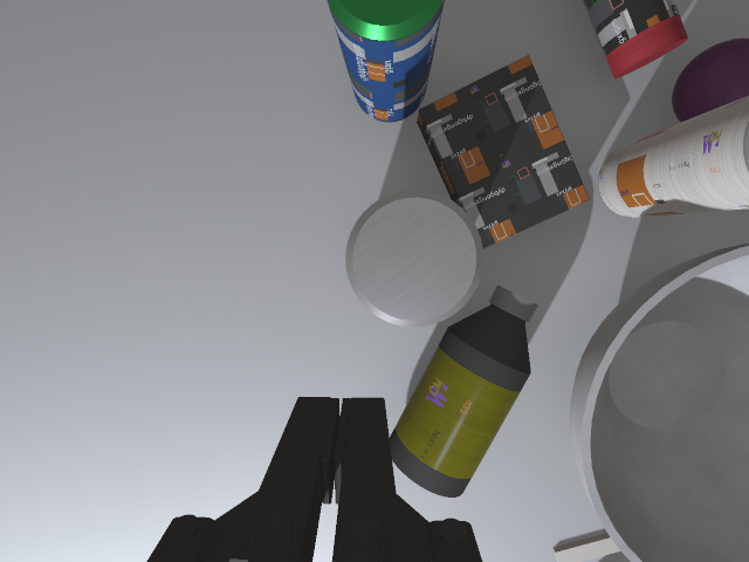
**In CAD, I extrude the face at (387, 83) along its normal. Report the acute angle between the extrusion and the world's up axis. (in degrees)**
About 90°

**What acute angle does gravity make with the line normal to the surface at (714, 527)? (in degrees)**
About 59°

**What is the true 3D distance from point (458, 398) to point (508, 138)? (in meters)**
About 0.172 meters

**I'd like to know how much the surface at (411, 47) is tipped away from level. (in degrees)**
About 90°

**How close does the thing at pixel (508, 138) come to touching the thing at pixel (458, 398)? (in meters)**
About 0.027 meters

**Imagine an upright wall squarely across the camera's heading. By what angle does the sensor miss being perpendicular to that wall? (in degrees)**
About 7°

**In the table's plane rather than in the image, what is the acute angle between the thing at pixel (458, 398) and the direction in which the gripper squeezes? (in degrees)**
About 64°

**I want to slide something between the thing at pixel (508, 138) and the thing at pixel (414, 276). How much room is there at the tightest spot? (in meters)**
About 0.013 meters

